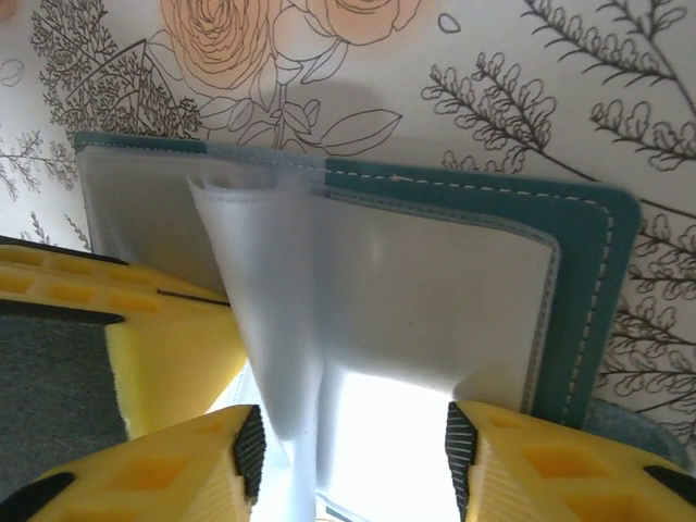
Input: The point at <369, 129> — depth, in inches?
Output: Roughly 3.6 in from the viewpoint.
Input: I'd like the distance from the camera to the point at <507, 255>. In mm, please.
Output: Around 80 mm.
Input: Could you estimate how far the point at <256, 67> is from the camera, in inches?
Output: I'd say 4.0 in.
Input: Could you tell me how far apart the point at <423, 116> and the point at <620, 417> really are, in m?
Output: Estimated: 0.070 m.
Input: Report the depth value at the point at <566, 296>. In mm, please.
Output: The depth is 78 mm.
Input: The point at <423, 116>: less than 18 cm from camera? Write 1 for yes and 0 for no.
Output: 1
